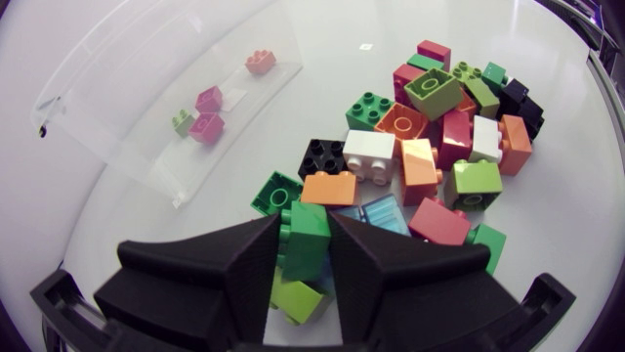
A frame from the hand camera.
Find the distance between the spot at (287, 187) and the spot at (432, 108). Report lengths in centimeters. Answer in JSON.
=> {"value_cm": 11.5}
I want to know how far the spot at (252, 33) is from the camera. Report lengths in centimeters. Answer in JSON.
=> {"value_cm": 18.9}
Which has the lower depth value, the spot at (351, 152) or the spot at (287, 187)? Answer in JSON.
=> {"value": "spot at (351, 152)"}
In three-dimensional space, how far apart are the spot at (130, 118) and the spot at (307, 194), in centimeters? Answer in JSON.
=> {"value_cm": 14.5}
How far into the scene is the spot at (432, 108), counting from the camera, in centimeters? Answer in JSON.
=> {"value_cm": 12.5}
